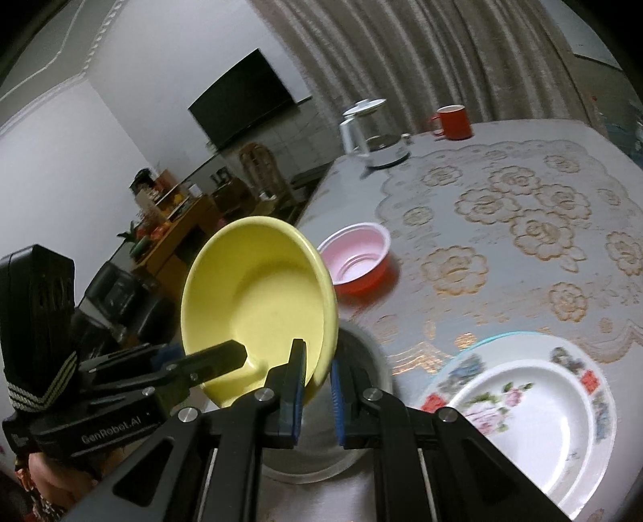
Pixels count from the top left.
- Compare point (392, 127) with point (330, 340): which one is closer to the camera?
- That would be point (330, 340).
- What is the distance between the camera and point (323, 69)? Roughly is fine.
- The camera is 1.3 meters from point (323, 69).
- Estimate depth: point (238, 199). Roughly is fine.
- Maybe 2.5 meters.
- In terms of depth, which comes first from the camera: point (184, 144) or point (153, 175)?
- point (184, 144)
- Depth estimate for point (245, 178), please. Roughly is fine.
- Roughly 2.4 meters.
